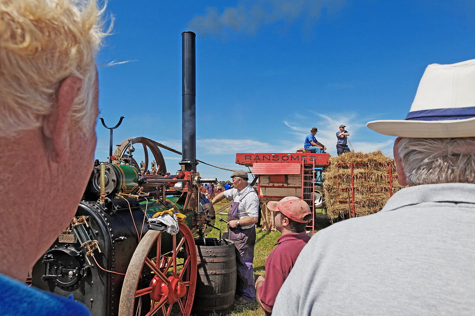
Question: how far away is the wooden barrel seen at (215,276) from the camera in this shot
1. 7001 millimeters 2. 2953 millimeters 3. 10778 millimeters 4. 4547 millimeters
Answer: 4.

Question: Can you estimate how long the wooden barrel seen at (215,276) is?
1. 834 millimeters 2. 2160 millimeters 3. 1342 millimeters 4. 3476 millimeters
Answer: 1.

